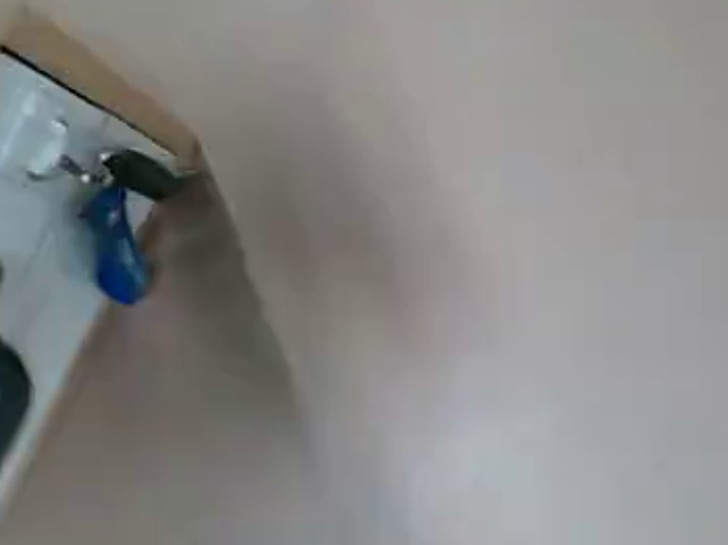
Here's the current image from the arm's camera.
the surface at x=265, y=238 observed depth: 382 millimetres.
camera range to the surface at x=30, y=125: 215 millimetres.
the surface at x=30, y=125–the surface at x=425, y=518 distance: 256 millimetres.
